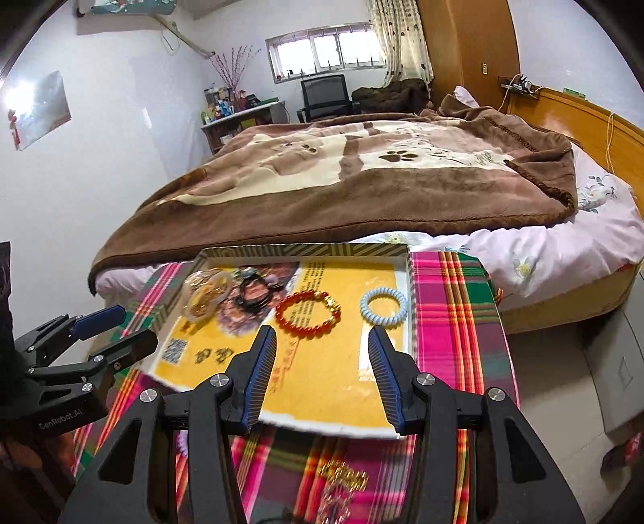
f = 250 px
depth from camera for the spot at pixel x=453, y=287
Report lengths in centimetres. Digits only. 27.9
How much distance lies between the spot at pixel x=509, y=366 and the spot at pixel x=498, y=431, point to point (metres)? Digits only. 0.206
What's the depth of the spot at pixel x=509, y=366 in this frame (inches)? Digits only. 7.3
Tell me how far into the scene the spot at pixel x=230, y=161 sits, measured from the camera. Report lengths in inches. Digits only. 34.5
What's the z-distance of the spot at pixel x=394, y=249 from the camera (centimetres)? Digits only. 31.1
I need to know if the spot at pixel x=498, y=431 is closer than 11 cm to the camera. Yes
